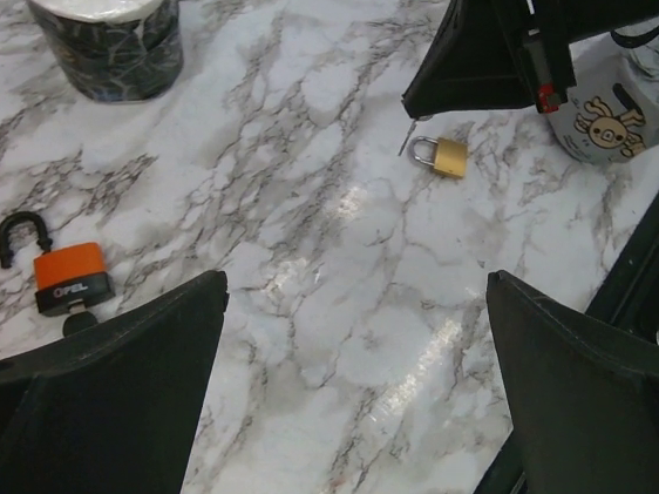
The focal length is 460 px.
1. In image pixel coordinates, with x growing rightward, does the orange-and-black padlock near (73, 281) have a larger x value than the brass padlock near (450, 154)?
no
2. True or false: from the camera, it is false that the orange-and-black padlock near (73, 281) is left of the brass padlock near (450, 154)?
false
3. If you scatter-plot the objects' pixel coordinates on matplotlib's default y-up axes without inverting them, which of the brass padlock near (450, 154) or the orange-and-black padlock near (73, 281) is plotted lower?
the brass padlock
